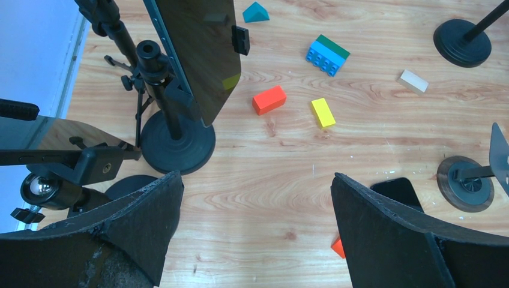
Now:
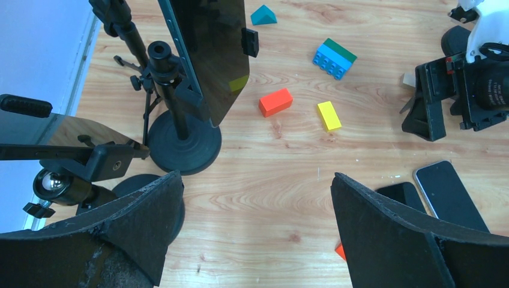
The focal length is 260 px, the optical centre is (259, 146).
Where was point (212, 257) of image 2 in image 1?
[208, 256]
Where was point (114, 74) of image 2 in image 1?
[105, 74]
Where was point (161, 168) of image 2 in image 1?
[155, 169]
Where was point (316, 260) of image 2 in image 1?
[312, 257]
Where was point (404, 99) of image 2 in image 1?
[397, 95]
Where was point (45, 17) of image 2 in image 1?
[31, 17]
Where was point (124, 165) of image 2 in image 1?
[114, 168]
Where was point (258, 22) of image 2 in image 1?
[250, 19]
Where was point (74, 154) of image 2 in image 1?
[62, 158]
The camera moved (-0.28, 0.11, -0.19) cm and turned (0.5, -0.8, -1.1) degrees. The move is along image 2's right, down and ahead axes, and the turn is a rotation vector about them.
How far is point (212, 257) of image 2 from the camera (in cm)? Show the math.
Match in image 1: (208, 256)
Lens distortion: small
Corrected for the turn = (208, 256) rotated by (-0.5, 0.8, 1.1) degrees = (209, 257)
Shift in x = 209 - 212 = -3 px, too small to triangulate
Depth by eye ~ 35.4 cm
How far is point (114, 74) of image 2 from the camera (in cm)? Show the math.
Match in image 1: (105, 74)
Lens distortion: small
Corrected for the turn = (105, 74) rotated by (-0.5, 0.8, 1.1) degrees = (112, 74)
Shift in x = 112 - 114 = -2 px, too small to triangulate
Depth by eye ~ 43.7 cm
